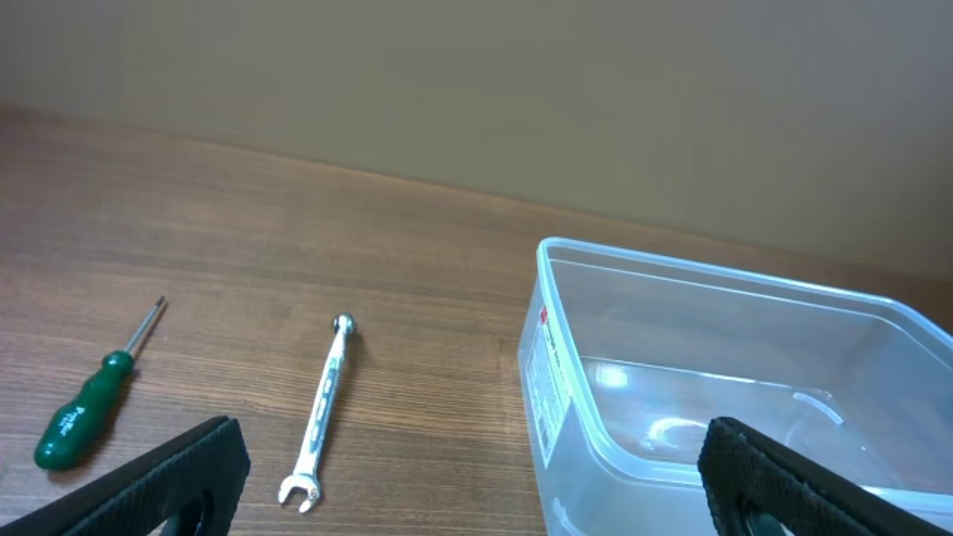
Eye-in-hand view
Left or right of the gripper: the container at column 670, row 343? Right, judging by the image.
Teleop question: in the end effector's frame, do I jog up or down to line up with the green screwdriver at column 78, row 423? To aim directly at the green screwdriver at column 78, row 423, the end effector must shift, in its own frame, down.
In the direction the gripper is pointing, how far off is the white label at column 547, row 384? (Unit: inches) About 5.6 inches.
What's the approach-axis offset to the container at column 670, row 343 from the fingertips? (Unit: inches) About 9.7 inches along the axis.
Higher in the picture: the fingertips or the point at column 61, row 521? The fingertips are higher in the picture.
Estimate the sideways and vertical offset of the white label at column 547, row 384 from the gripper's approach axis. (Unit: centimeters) To line the gripper up with the white label at column 547, row 384 in its own frame, it should move 3.9 centimeters to the right and 10.4 centimeters down.
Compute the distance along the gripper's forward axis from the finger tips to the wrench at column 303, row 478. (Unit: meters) Around 0.103 meters forward.
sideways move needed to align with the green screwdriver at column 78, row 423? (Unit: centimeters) For the green screwdriver at column 78, row 423: 20.0 centimeters to the left.
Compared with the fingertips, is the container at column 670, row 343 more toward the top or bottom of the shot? The container at column 670, row 343 is closer to the top edge than the fingertips.
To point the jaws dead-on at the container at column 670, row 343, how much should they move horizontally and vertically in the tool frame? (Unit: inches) The alignment correction needed for the container at column 670, row 343 in the tool frame is 6.0 inches to the right and 5.8 inches down.
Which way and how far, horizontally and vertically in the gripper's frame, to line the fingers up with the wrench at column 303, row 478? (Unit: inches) The sideways and vertical offset from the gripper's axis to the wrench at column 303, row 478 is 3.5 inches to the left and 5.2 inches down.
